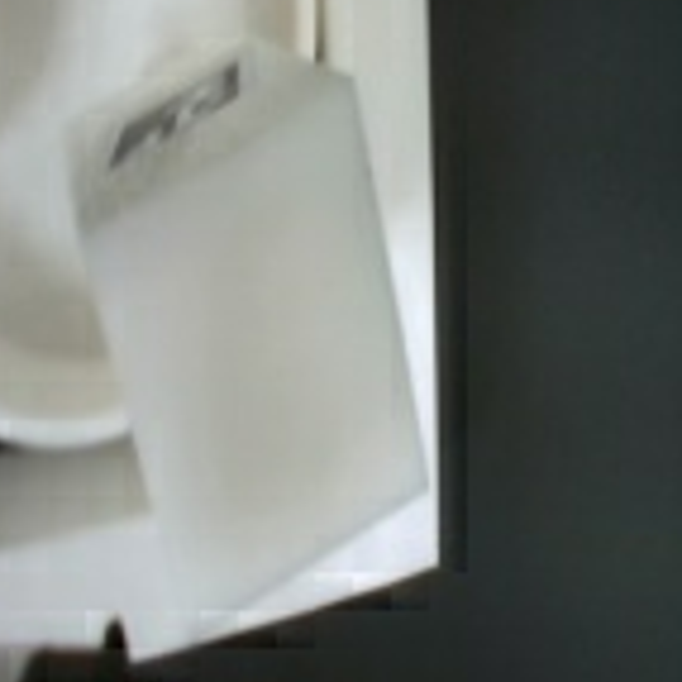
the surface at <259, 259> camera range = 0.096 metres
the surface at <259, 259> / the surface at <16, 417> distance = 0.085 metres
the surface at <493, 293> → the surface at <522, 231> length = 0.012 metres
the surface at <493, 293>-the surface at <288, 288> closer to camera = the surface at <288, 288>
the surface at <403, 431>/the surface at <522, 231> farther from lens = the surface at <522, 231>
